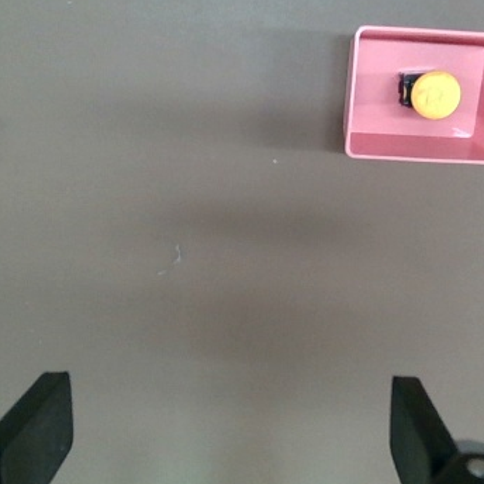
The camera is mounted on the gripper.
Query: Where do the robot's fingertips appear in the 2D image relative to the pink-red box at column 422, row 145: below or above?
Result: below
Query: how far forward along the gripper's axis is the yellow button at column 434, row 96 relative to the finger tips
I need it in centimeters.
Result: 28.8
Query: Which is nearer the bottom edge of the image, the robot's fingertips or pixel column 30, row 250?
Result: the robot's fingertips
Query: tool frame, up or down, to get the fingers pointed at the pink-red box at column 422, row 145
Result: up
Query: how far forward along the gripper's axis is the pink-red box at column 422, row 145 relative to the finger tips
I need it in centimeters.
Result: 34.9
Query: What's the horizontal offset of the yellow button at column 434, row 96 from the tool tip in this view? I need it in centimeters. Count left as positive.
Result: -14.4
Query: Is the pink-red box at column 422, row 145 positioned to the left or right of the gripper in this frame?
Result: right
